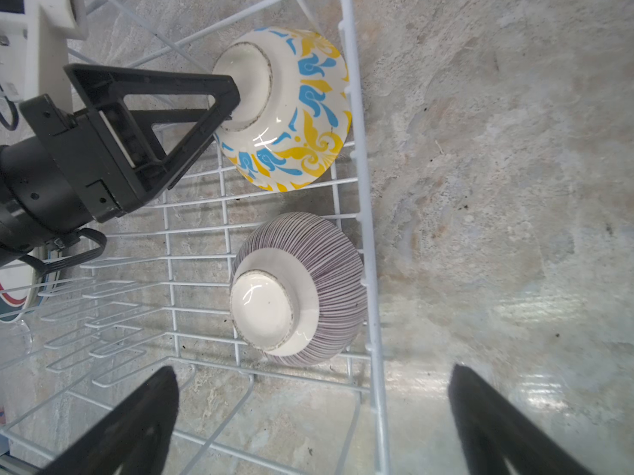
If we only count the gripper's forward direction, how far is the patterned bowl at pixel 283,134 from the fingertips? Use cm. Just the number.
=> 12.6
The patterned bowl at pixel 283,134 sideways from the fingers: how far? Use cm.
=> left by 1.7
